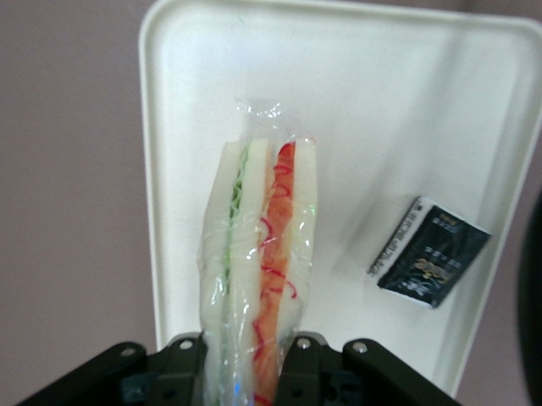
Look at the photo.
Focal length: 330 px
Q: From the camera, how far is the spot at (439,120)?
(1) 95.1cm (2) 46.4cm (3) 22.6cm
A: 3
Q: Is the sandwich seen at (258,280) farther from the camera than the spot at (481,310), or is it the other way around?
(1) the spot at (481,310) (2) the sandwich seen at (258,280)
A: 1
Q: Along the viewing direction, how far away is the black packet seen at (431,252)?
(1) 22.6cm (2) 12.1cm (3) 6.4cm
A: 1
Q: What's the distance between the sandwich seen at (258,280) and the black packet seen at (431,252)?
(1) 15.2cm (2) 3.2cm (3) 6.9cm
A: 1
Q: I'd like the distance from the camera to the spot at (366,305).
(1) 13.9cm (2) 27.1cm
A: 2
